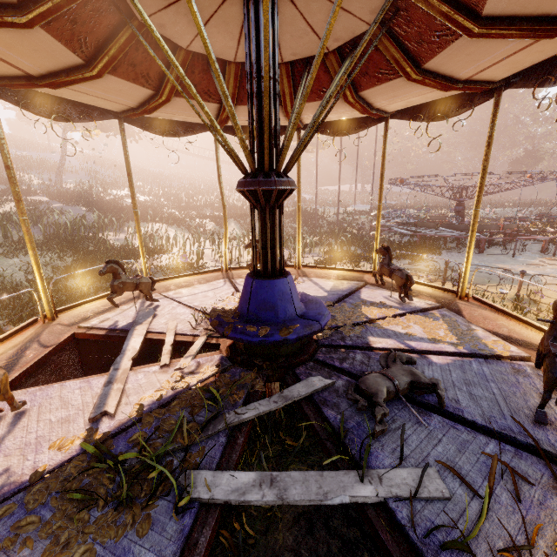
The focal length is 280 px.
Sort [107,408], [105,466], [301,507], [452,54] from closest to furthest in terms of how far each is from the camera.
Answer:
[105,466] < [301,507] < [107,408] < [452,54]

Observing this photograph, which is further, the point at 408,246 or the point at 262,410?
the point at 408,246

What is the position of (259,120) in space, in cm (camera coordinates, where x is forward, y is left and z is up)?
(309, 21, 175)

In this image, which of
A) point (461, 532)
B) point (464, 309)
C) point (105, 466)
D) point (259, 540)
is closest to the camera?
point (461, 532)

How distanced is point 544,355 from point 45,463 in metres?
4.40

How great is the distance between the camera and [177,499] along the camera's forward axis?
5.90 feet

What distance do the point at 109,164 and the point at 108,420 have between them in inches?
2075

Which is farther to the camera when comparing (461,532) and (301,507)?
(301,507)

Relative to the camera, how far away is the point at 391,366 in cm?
293

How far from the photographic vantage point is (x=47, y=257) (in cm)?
1170

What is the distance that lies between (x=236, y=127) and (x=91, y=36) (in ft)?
6.32

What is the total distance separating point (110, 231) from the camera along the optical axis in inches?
676

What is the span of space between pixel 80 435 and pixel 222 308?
194 centimetres

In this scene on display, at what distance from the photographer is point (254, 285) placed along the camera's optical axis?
346cm

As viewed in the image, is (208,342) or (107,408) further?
(208,342)

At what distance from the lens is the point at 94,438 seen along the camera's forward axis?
244cm

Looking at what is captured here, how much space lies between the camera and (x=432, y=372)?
3273 millimetres

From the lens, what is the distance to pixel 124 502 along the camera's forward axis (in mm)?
1876

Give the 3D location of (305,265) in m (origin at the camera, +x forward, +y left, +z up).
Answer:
(7.57, -0.72, 0.34)

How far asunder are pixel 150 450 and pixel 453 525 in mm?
2130

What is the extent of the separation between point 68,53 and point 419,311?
592 cm

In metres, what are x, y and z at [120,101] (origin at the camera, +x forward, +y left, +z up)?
(4.31, 2.45, 2.74)

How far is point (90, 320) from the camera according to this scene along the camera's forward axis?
477 cm
